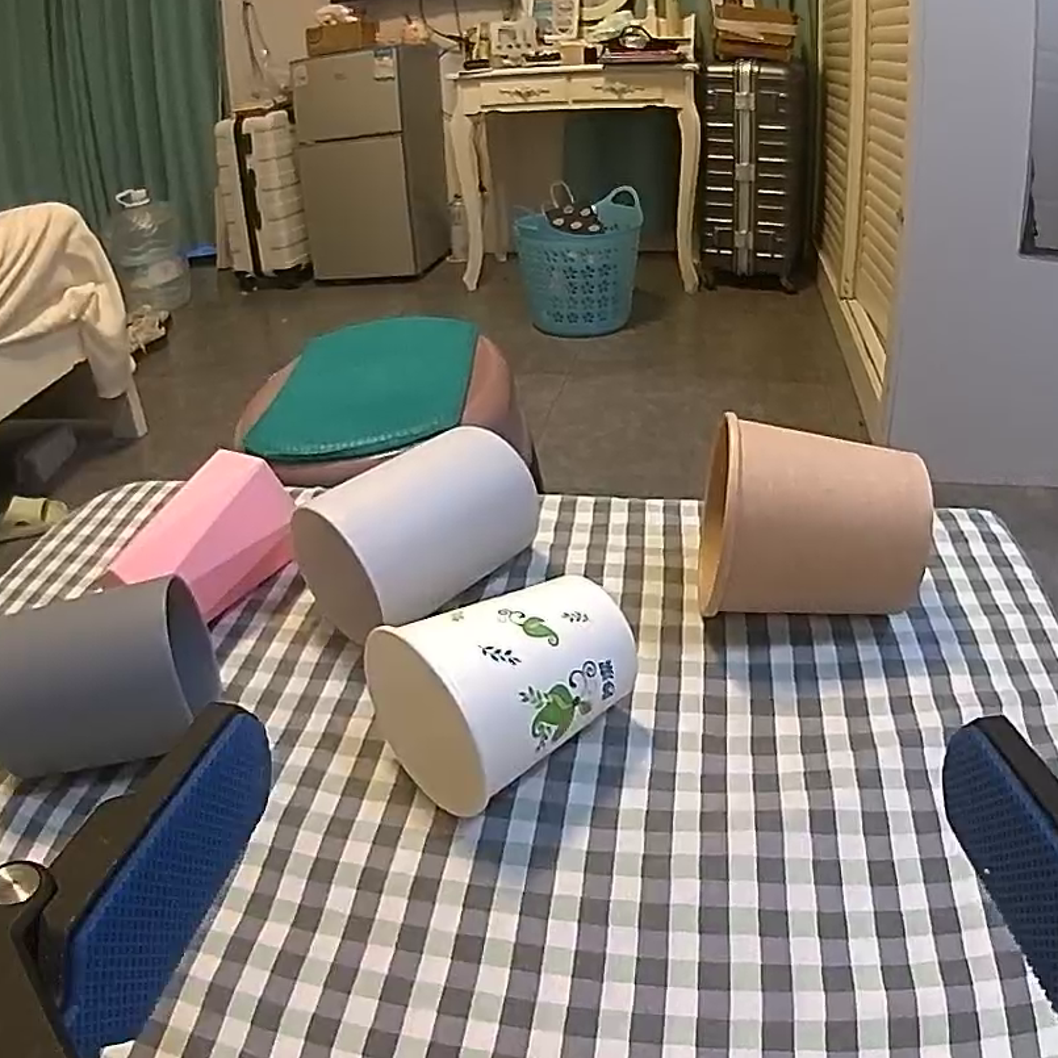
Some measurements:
> Does the right side of the frame lie nearer to the tan cup at (811, 525) than the left side does?
A: no B: yes
B
> Viewed upside down, would the leaf-print cup at (476, 690) look lower in the photo than the tan cup at (811, 525)?
A: yes B: no
B
> Would nudging the camera leftward bring the tan cup at (811, 525) closer to the middle of the view?
A: no B: yes
A
